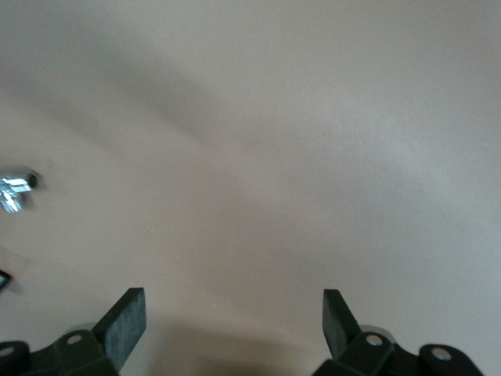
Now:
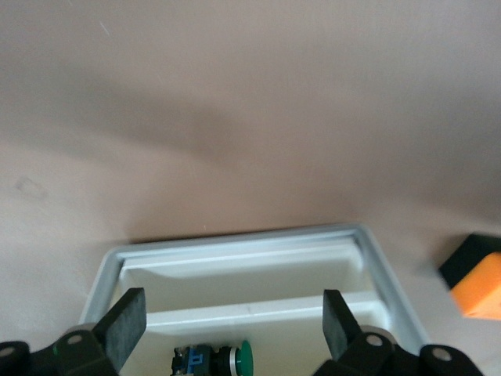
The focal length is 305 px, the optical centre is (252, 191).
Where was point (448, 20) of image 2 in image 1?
hidden
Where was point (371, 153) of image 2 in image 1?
out of view
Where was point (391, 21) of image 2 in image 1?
hidden
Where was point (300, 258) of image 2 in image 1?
out of view
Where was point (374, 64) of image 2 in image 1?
hidden
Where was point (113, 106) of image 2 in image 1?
[196, 336]
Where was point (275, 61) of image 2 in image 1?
[294, 339]
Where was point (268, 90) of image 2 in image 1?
[285, 349]
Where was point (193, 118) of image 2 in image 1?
[238, 351]
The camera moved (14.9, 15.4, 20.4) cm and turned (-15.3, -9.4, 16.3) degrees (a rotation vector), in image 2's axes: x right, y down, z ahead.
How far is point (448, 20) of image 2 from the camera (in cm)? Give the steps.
Same point in image 1: hidden, so can't triangulate
Estimated depth: about 21.5 cm
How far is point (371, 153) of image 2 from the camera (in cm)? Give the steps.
Same point in image 1: out of view, so can't triangulate
Estimated depth: about 28.2 cm
